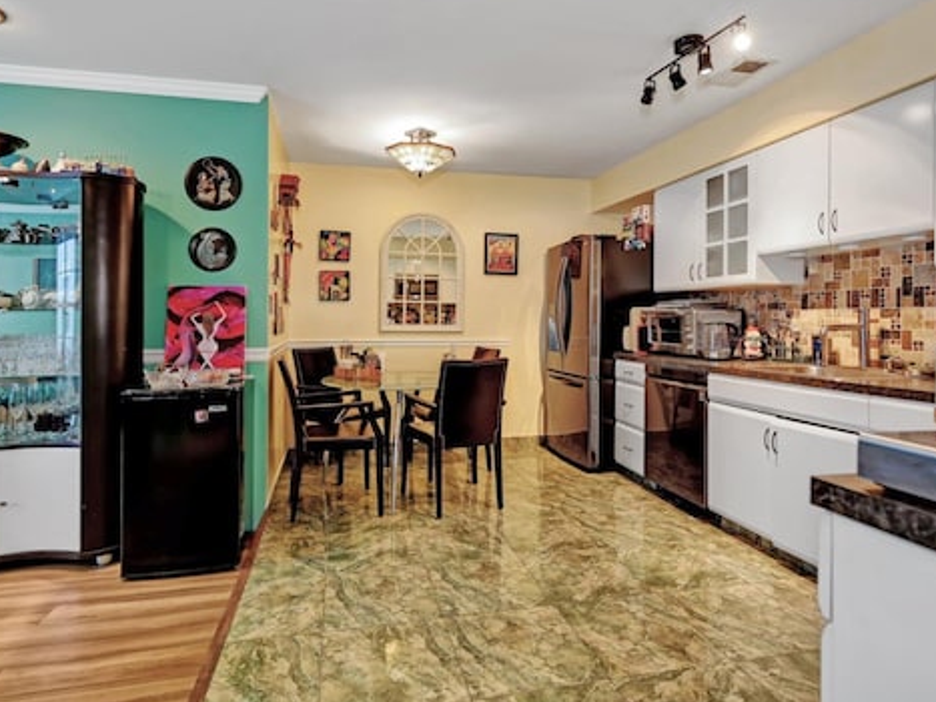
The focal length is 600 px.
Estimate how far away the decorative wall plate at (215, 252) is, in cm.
339.3
